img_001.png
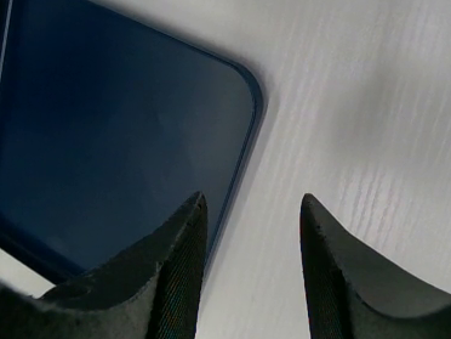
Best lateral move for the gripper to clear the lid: right.
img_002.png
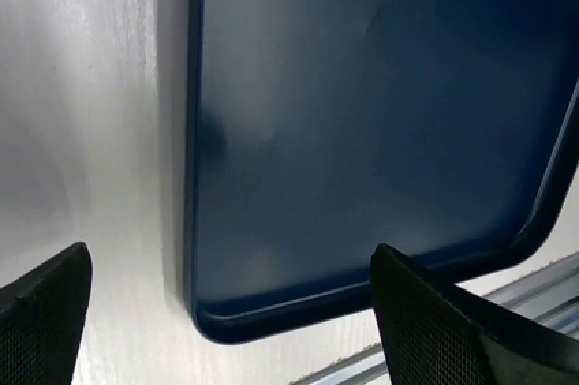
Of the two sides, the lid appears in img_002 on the right.
